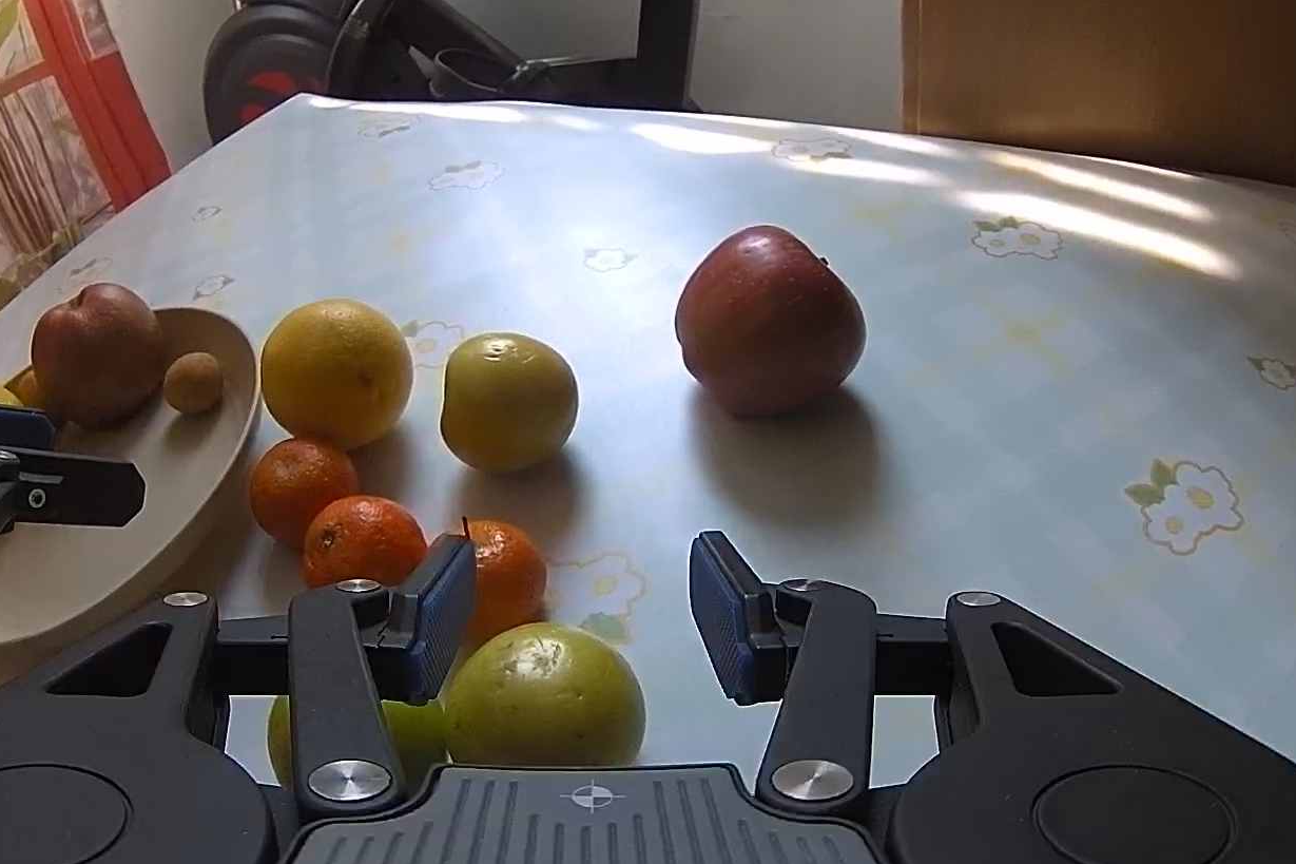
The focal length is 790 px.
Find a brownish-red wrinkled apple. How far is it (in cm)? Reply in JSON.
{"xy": [768, 325], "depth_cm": 23.8}
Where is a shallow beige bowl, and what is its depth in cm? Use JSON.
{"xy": [53, 582], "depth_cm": 25.3}
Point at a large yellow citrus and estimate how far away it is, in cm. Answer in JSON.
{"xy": [334, 363], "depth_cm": 26.3}
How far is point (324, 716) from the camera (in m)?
0.067
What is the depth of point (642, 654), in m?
0.211
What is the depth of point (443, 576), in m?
0.119
